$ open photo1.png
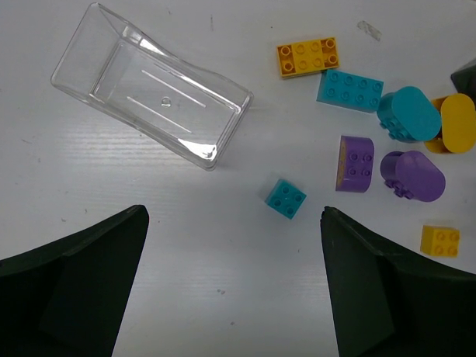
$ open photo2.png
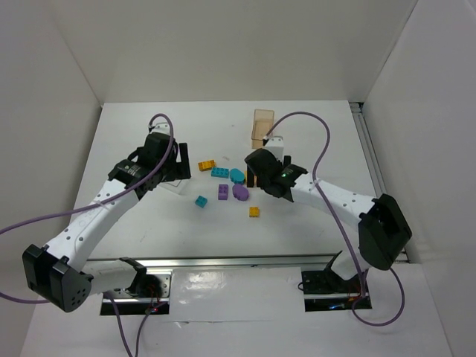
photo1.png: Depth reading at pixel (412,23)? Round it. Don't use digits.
Thirteen inches
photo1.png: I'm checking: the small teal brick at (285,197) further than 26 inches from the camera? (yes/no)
No
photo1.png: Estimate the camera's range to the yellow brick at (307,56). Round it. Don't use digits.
Twelve inches
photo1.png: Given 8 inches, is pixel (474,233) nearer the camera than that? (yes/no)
No
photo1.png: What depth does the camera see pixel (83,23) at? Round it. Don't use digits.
Twelve inches
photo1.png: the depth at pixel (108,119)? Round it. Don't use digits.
Thirteen inches
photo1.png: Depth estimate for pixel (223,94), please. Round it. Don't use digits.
Thirteen inches
